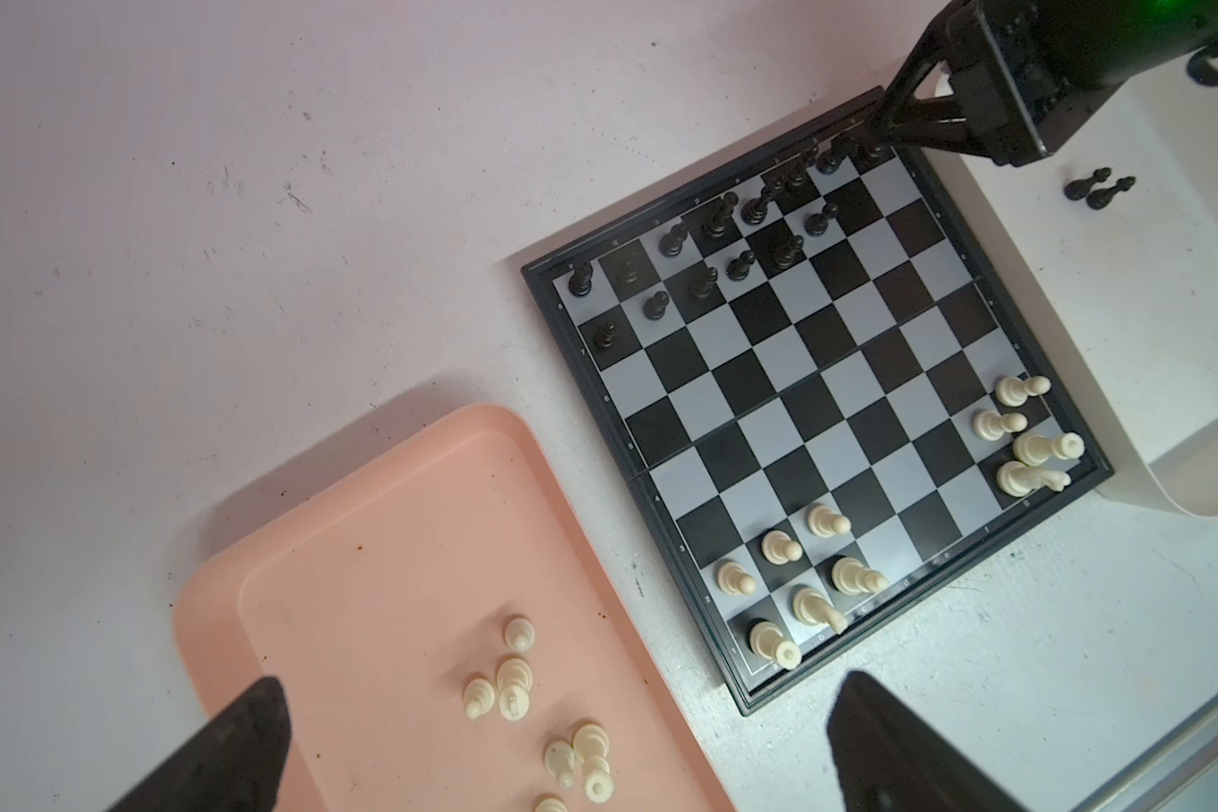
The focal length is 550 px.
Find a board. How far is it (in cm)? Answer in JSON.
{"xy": [805, 385], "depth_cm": 30.5}
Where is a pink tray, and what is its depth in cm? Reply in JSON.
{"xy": [363, 600], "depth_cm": 29.3}
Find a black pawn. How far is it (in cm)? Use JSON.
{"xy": [1077, 189], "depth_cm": 34.7}
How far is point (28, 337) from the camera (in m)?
0.307
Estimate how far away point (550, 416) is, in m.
0.315
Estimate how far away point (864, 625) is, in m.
0.287
